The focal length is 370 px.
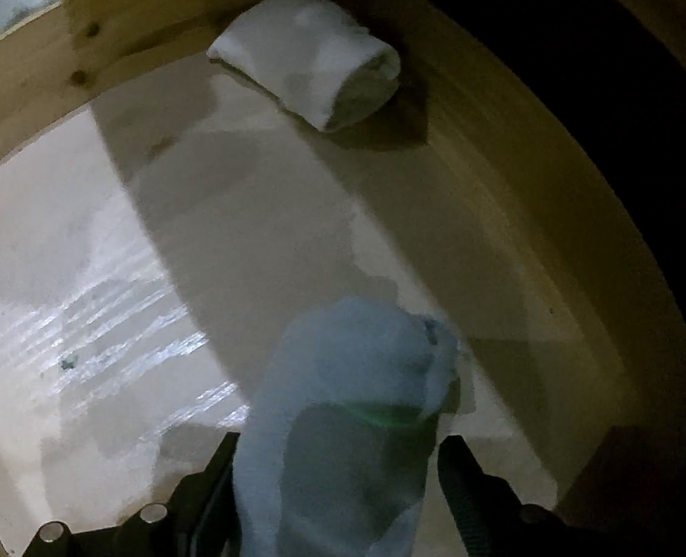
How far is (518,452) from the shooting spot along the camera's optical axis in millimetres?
151

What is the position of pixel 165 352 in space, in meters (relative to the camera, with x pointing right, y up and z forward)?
(-0.071, -0.028, 0.135)

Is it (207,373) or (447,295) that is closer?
(207,373)

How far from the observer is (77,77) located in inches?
5.80

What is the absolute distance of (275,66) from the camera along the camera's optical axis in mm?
162

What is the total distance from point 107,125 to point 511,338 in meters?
0.244

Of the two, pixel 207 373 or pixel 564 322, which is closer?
pixel 207 373

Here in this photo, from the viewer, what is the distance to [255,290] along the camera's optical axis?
0.152 meters

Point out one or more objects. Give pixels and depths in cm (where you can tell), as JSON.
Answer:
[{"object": "drawer", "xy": [4, 122]}, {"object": "white roll", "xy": [314, 67], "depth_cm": 15.4}, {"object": "blue underwear", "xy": [344, 443]}]

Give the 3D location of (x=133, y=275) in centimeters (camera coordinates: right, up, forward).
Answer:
(-8.9, 0.4, 14.2)

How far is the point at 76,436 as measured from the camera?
113mm

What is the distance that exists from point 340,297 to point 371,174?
0.227ft

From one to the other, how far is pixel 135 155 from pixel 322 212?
0.101 meters

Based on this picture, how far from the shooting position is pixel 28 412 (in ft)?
0.360

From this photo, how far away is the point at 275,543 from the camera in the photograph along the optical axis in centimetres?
8.6

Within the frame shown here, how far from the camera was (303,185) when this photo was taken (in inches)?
6.91

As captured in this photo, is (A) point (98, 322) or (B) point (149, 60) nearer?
(A) point (98, 322)

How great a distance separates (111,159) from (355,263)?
0.449 ft
